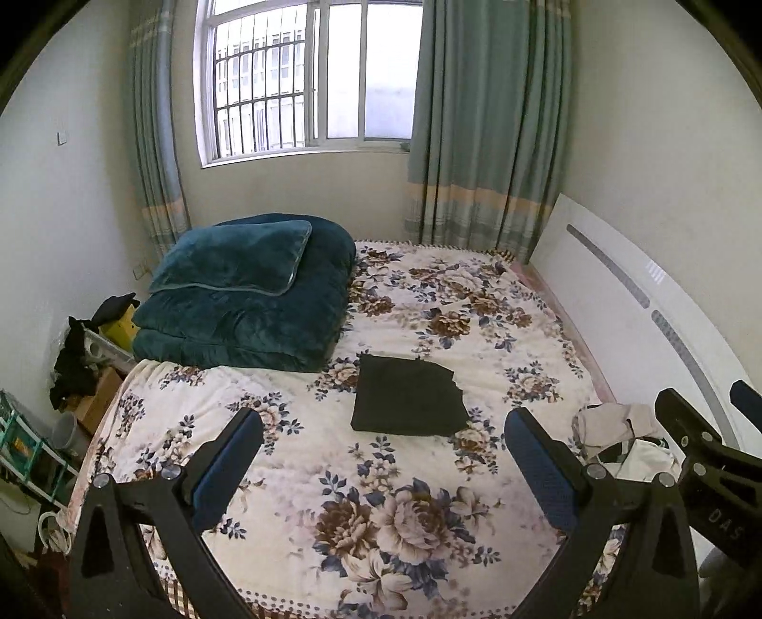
(1) Planning a pinch grasp: is the folded black garment at 407,398 narrower than the 0.6 metres finger gap?
Solution: Yes.
(2) Tell me how far into the scene the pillow at 230,255 sits, measured from the camera.
Solution: Roughly 1.017 metres.
(3) Please tell me the depth of the folded black garment at 407,398 as seen from the camera.
Solution: Roughly 0.836 metres.
(4) How far is the pillow at 230,255 from the white headboard panel at 634,305?
Solution: Roughly 1.612 metres.
